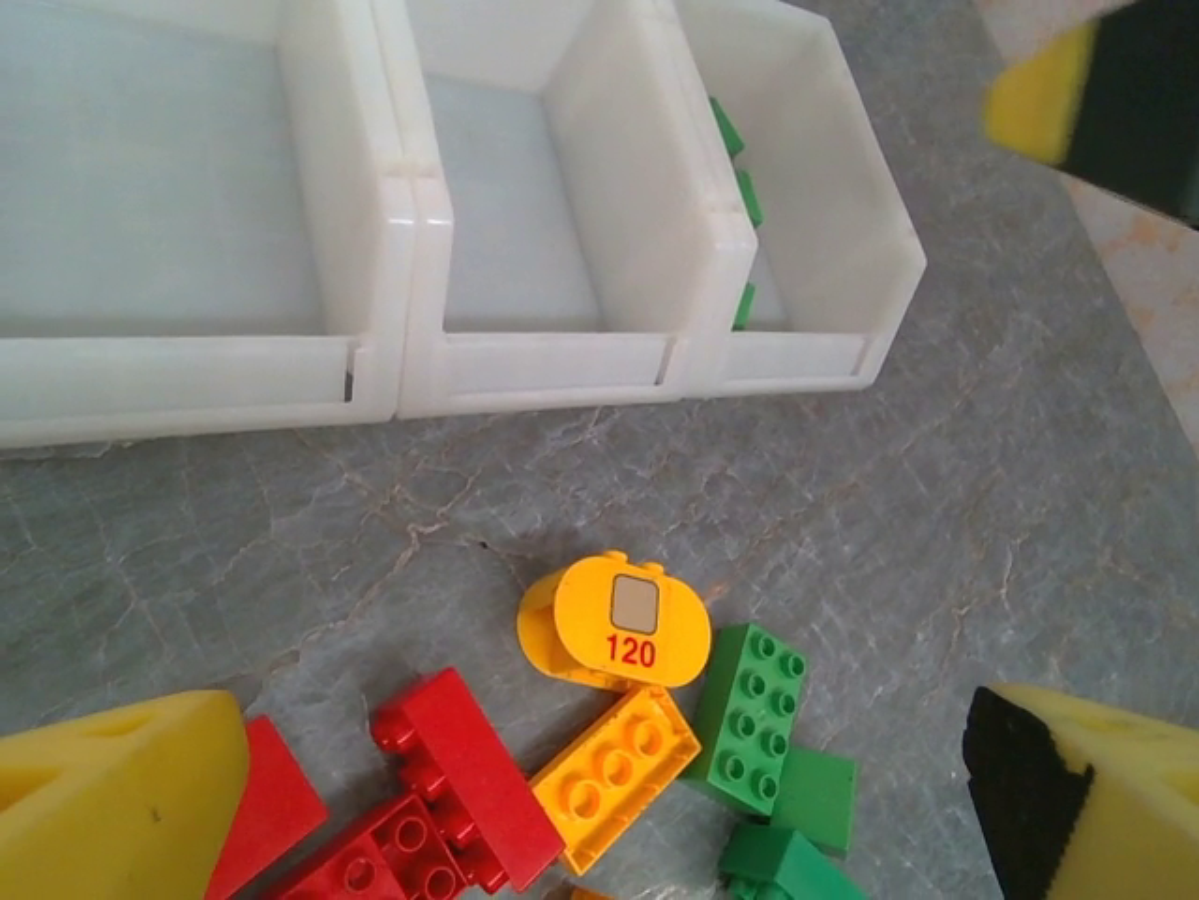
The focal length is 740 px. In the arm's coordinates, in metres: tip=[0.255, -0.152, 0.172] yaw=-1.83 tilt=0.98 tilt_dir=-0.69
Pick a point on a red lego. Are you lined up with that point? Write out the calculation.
Red lego: pixel (501, 835)
Where the gripper would land if lowered straight down: (326, 752)
Offset right in the picture ≈ 0.045 m
Offset up in the picture ≈ -0.022 m
Picture right, in the arm's axes = (cos(yaw), sin(yaw)) = (cos(-1.83), sin(-1.83)) = (-0.256, -0.967)
Picture up, in the arm's axes = (-sin(yaw), cos(yaw)) = (0.967, -0.256)
Move = offset right × picture right + offset up × picture up = 0.045 × (-0.256, -0.967) + (-0.022) × (0.967, -0.256) = (-0.033, -0.038) m
Goal = tip + move = (0.255, -0.152) + (-0.033, -0.038) = (0.222, -0.190) m
Length of the move = √((-0.033)² + (-0.038)²) = 0.050 m
Lined up (within 0.02 m)? 0.050 ≥ 0.02, so no
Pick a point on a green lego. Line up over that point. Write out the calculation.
Green lego: pixel (746, 711)
Where the gripper would land if lowered straight down: (326, 752)
Offset right in the picture ≈ 0.148 m
Offset up in the picture ≈ 0.014 m
Picture right, in the arm's axes = (cos(yaw), sin(yaw)) = (cos(-1.83), sin(-1.83)) = (-0.256, -0.967)
Picture up, in the arm's axes = (-sin(yaw), cos(yaw)) = (0.967, -0.256)
Move = offset right × picture right + offset up × picture up = 0.148 × (-0.256, -0.967) + 0.014 × (0.967, -0.256) = (-0.024, -0.147) m
Goal = tip + move = (0.255, -0.152) + (-0.024, -0.147) = (0.231, -0.299) m
Length of the move = √((-0.024)² + (-0.147)²) = 0.149 m
Lined up before moving (within 0.02 m)? 0.149 ≥ 0.02, so no
